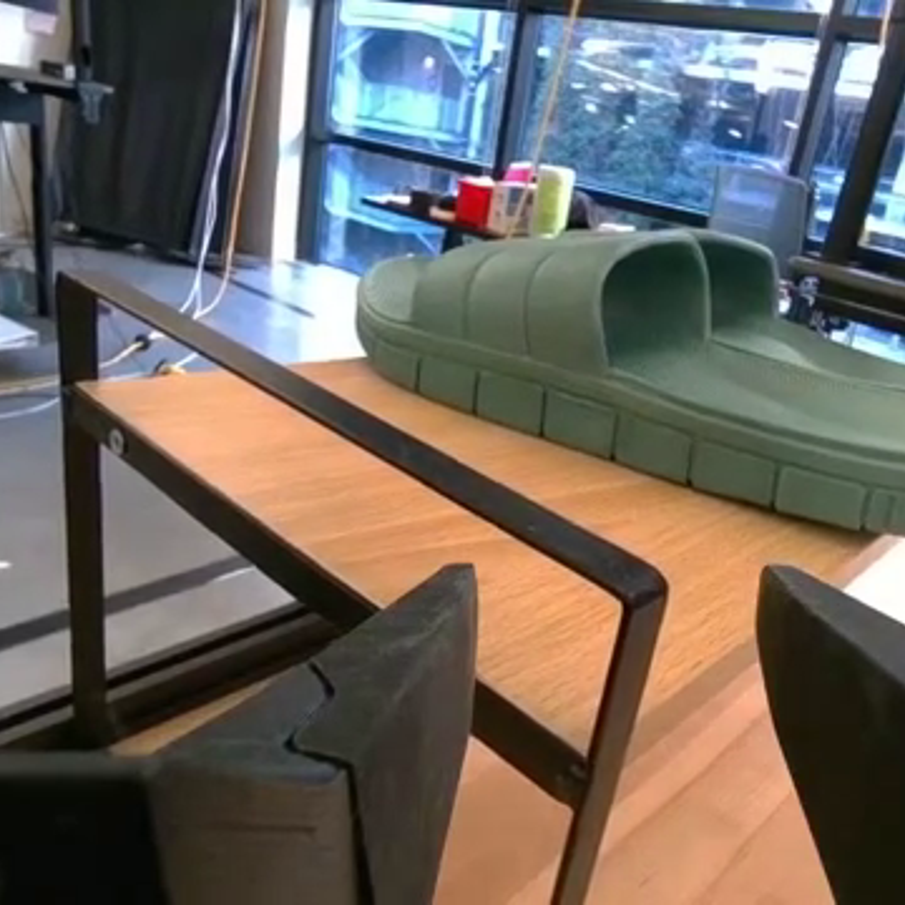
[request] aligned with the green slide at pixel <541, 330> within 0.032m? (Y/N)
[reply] Y
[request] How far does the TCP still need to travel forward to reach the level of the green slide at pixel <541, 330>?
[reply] About 13.4cm along the axis.
